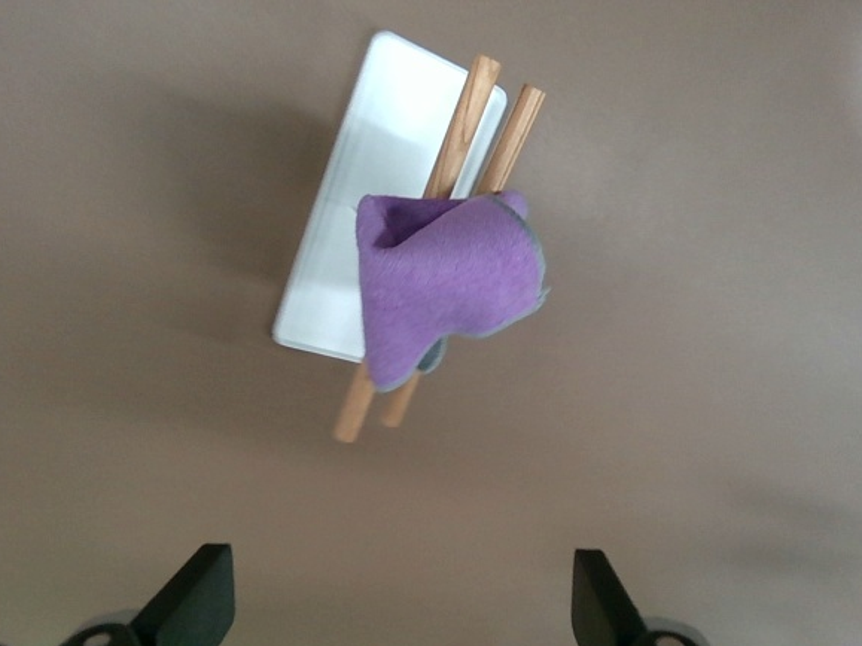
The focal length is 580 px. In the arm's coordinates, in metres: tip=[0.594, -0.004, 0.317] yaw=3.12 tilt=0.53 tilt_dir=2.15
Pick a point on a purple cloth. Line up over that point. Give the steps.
Purple cloth: pixel (454, 267)
Going straight down, the gripper lands at: (286, 244)
Gap right in the image ≈ 0.068 m
Gap up in the image ≈ 0.034 m, after correcting for the viewing angle (in raw pixels, the point is below the landing spot)
Image right, in the arm's axes = (cos(yaw), sin(yaw)) = (cos(3.12), sin(3.12)) = (-1.000, 0.022)
Image up, in the arm's axes = (-sin(yaw), cos(yaw)) = (-0.022, -1.000)
Move = gap right × image right + gap up × image up = 0.068 × (-1.000, 0.022) + 0.034 × (-0.022, -1.000) = (-0.069, -0.033) m
Goal = tip + move = (0.594, -0.004) + (-0.069, -0.033) = (0.525, -0.037) m
Length of the move = √((-0.069)² + (-0.033)²) = 0.076 m
Lined up already (within 0.02 m)? 0.076 ≥ 0.02, so no
